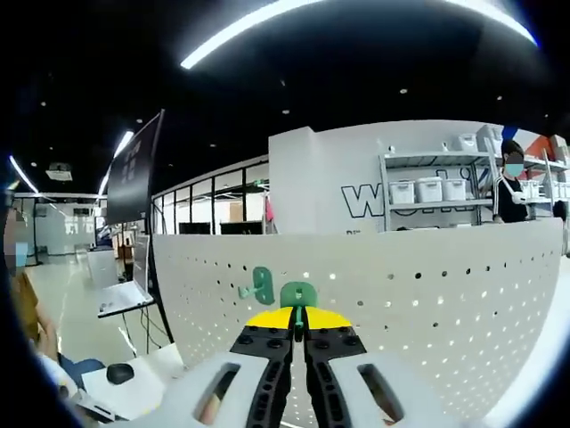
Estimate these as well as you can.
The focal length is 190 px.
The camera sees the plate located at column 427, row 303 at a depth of 12.5 centimetres.
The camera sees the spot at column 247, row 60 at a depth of 146.0 centimetres.
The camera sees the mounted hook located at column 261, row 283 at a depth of 19.8 centimetres.
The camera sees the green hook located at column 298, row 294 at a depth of 11.7 centimetres.
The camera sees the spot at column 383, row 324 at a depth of 14.2 centimetres.
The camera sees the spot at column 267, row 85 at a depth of 193.8 centimetres.
